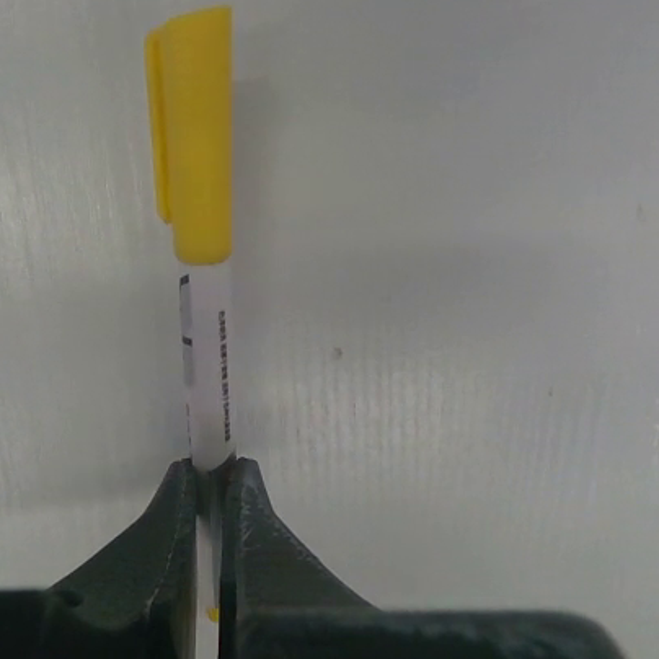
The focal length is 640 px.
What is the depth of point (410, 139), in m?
0.141
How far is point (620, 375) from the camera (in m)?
0.169
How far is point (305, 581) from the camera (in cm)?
8.2
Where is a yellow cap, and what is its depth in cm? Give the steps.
Pixel: (188, 49)
Endpoints: (187, 16), (193, 265)
Apparent size = √((193 − 187)² + (265 − 16)²) = 249 px
True size ≈ 4.9 cm
Distance from the camera = focal length × true size / apparent size = 640 × 4.9 / 249 = 12.6 cm
